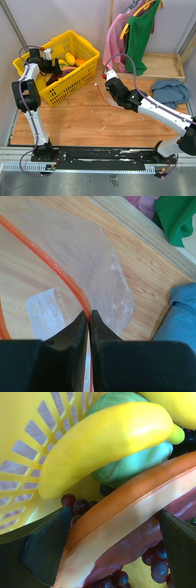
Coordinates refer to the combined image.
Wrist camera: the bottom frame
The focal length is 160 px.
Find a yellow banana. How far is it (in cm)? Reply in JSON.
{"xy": [105, 441], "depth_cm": 10.5}
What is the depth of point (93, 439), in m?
0.106
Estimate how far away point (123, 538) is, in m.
0.129
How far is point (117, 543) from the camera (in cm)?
12.9
